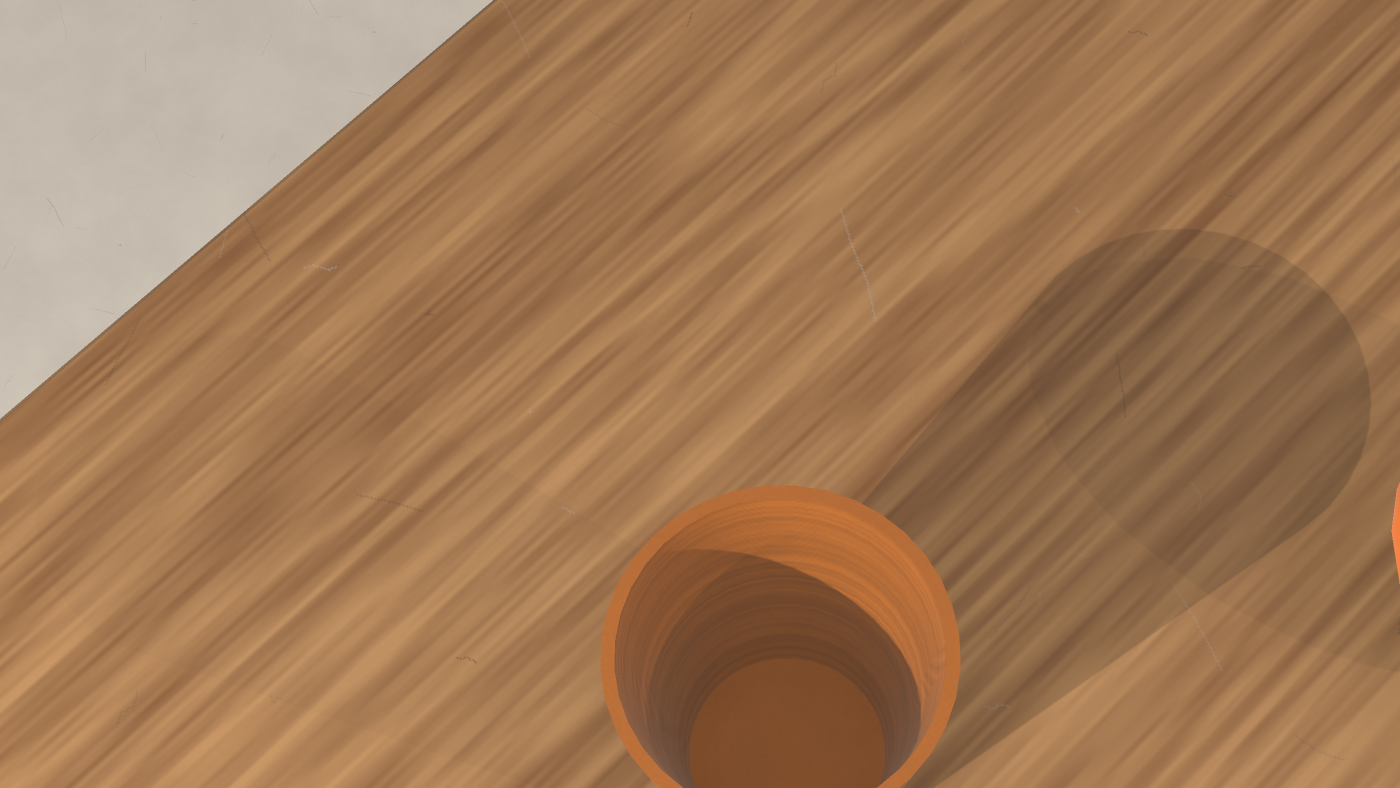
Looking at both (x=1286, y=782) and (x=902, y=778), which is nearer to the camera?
(x=902, y=778)

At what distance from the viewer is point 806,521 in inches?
21.54

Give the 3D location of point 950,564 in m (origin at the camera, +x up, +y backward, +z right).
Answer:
(-0.043, -0.622, 0.063)

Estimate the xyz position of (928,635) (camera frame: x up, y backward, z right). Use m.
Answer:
(-0.053, -0.540, 0.050)

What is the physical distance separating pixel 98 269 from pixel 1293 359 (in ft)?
2.916

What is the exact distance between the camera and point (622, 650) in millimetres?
535

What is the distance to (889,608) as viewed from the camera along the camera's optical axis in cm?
55.9

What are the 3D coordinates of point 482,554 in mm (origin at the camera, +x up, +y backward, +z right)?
(-41, -629, -55)

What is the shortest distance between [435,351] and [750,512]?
0.140m

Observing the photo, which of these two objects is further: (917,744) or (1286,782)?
(1286,782)

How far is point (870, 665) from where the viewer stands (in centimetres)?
59.0

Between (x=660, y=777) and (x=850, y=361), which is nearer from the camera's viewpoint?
(x=660, y=777)

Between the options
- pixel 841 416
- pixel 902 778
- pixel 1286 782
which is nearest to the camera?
pixel 902 778

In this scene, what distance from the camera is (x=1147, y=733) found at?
602 millimetres

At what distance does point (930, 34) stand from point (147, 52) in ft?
2.784

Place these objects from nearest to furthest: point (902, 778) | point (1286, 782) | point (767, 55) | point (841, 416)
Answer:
1. point (902, 778)
2. point (1286, 782)
3. point (841, 416)
4. point (767, 55)

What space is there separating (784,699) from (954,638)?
9.1 centimetres

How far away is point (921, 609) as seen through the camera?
54.0cm

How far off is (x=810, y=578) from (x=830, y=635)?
28mm

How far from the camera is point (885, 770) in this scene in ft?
1.948

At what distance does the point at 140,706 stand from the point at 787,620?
0.164 m

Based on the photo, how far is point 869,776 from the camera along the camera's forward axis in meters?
0.598

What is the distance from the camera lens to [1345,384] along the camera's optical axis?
63.5 cm
